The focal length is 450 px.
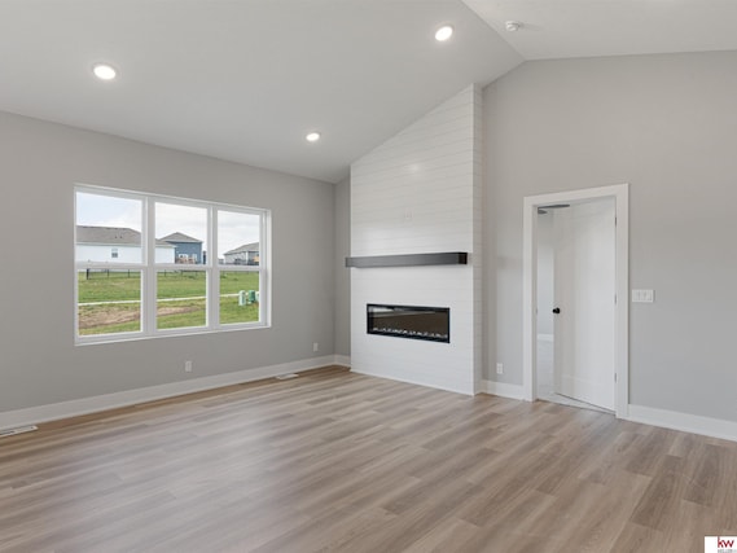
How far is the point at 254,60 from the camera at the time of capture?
3842 millimetres

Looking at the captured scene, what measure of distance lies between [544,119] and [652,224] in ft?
4.96

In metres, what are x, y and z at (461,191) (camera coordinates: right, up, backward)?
(1.05, 0.97, -5.13)

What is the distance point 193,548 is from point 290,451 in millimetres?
1248

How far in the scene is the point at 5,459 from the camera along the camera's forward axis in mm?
3167

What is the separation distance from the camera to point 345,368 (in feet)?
21.5

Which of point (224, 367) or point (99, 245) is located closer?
point (99, 245)

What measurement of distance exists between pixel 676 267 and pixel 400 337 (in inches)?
117

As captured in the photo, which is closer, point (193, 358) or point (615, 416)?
point (615, 416)

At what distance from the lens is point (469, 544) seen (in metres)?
2.23

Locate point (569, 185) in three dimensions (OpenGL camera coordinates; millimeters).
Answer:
(2004, 907, -4581)

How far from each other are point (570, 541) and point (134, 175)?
15.9 ft

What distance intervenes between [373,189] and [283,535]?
4564mm

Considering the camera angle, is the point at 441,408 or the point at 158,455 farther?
the point at 441,408

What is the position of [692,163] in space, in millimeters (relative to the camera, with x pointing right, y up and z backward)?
(2725, 950, -3898)

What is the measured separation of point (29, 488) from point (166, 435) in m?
1.03

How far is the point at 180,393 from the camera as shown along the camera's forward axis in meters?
5.00

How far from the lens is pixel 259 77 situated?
4.08 m

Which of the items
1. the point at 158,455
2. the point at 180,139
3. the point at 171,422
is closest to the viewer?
the point at 158,455

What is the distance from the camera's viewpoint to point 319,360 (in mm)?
6665

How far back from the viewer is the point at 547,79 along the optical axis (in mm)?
4728

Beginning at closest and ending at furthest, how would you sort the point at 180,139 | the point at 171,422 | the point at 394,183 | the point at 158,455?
the point at 158,455
the point at 171,422
the point at 180,139
the point at 394,183

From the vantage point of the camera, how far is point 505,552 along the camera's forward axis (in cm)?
217
